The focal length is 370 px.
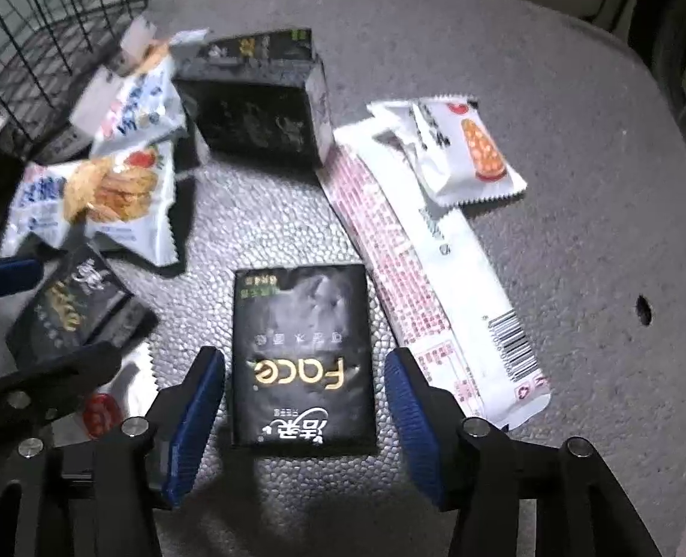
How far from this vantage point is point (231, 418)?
0.117m

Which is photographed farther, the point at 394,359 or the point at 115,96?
the point at 115,96

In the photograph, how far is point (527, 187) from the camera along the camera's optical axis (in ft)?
0.547

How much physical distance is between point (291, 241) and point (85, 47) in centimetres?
29.4

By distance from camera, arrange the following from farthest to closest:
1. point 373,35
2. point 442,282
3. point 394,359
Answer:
1. point 373,35
2. point 442,282
3. point 394,359

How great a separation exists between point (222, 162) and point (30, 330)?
5.02 inches

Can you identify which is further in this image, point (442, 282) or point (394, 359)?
point (442, 282)

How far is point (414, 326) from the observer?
0.143 m

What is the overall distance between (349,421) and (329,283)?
4.9 centimetres

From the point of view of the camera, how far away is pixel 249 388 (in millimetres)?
118

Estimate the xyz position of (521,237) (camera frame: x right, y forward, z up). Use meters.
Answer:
(0.083, 0.157, 0.018)

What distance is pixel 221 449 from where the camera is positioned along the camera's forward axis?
12.5 centimetres

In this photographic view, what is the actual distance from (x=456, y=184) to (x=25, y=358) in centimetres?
21.7

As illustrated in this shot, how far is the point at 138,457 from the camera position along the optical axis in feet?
0.209

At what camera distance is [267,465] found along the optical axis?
0.123 metres

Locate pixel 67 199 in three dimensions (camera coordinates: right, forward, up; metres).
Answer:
(-0.142, 0.150, 0.041)

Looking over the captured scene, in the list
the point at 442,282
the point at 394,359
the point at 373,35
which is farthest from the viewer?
the point at 373,35

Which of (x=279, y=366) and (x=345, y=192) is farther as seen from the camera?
(x=345, y=192)

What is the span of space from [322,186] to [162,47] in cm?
17.2

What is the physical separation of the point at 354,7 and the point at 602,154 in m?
0.202

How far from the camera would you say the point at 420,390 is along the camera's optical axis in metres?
0.097

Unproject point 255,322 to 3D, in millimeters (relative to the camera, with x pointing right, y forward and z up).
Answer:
(-30, 126, -16)

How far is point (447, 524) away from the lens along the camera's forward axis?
0.378ft
